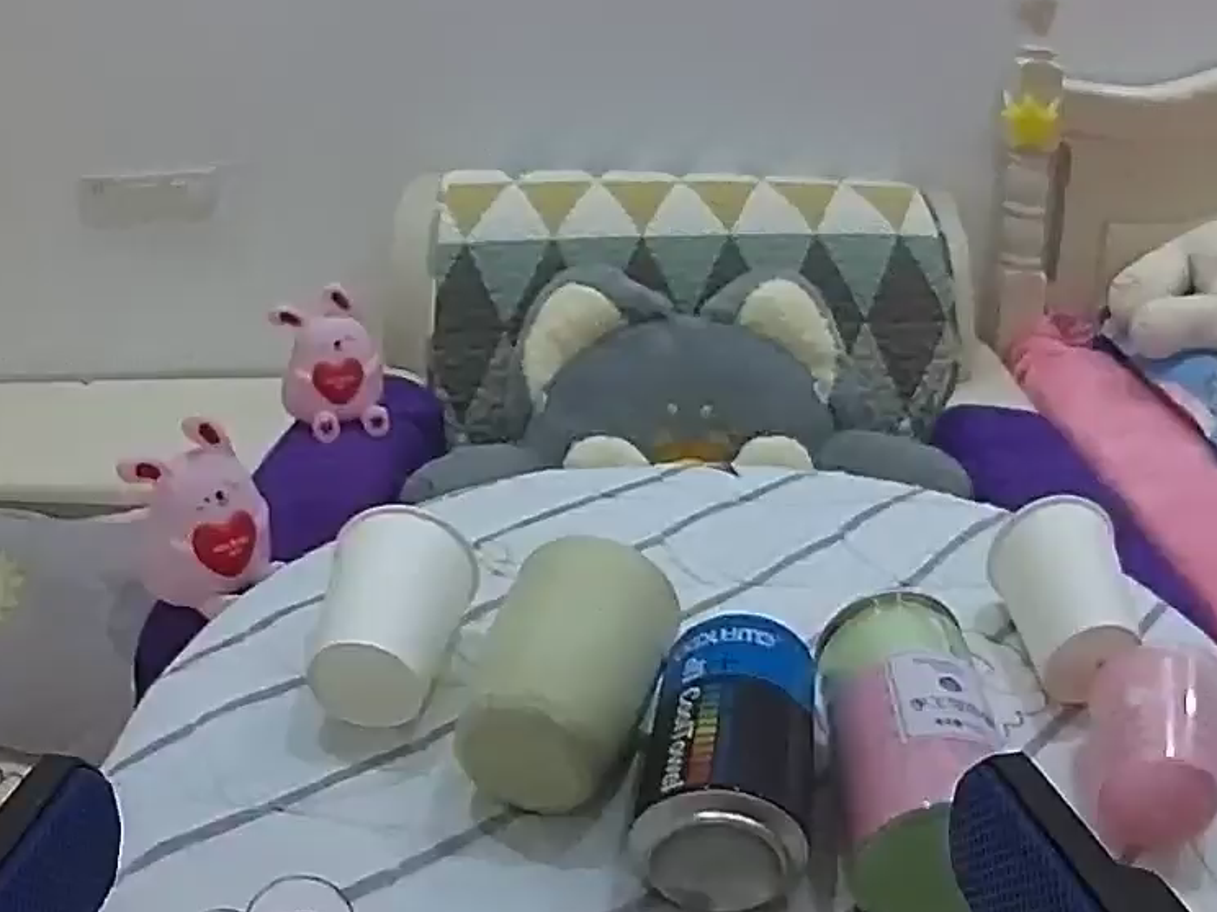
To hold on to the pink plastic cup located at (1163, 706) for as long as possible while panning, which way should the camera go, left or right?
right
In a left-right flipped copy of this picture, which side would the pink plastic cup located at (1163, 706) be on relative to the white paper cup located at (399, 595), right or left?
left
